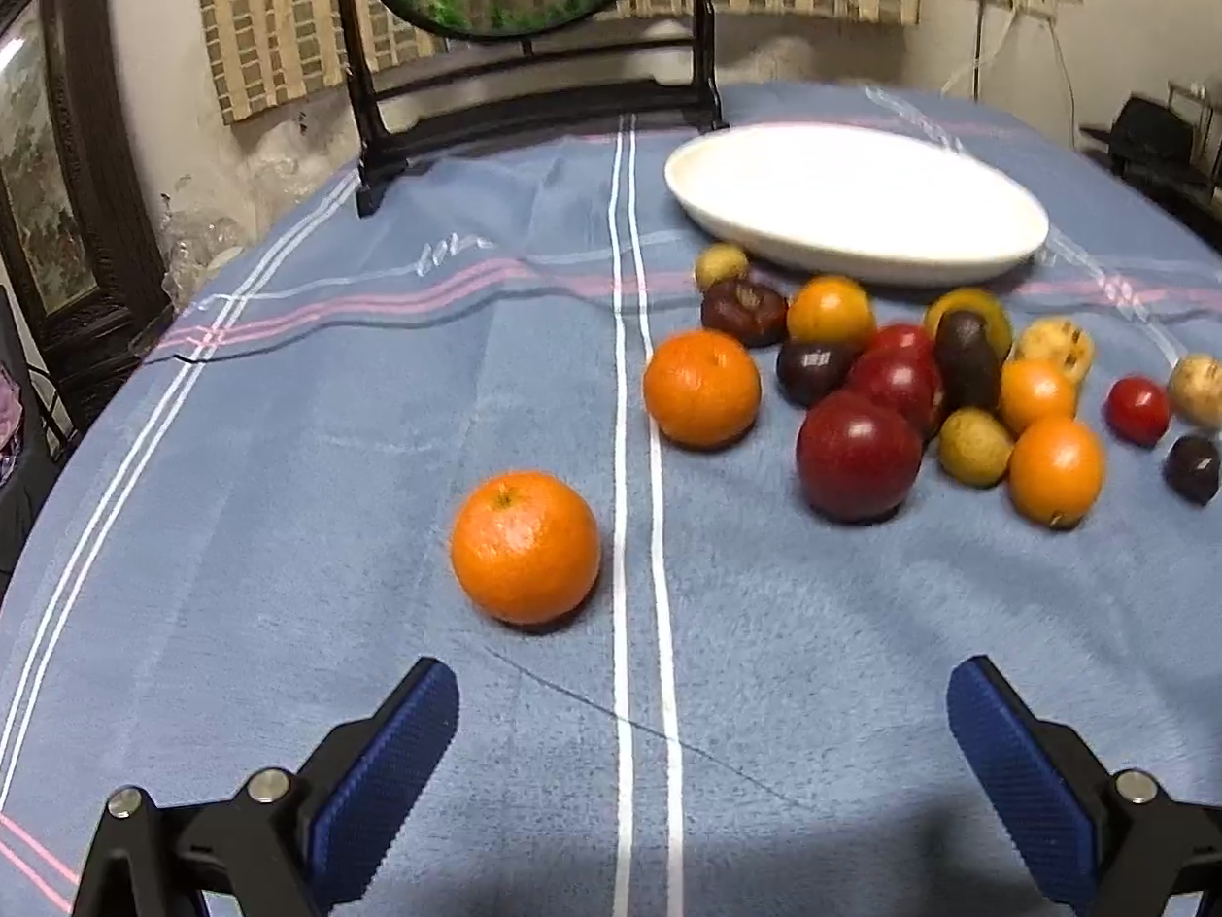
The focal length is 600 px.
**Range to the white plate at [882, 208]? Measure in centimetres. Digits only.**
36.9

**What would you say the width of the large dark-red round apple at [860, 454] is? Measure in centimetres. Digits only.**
4.0

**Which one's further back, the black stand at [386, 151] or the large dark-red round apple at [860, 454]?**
black stand

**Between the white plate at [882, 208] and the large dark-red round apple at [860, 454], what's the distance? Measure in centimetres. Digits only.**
27.5

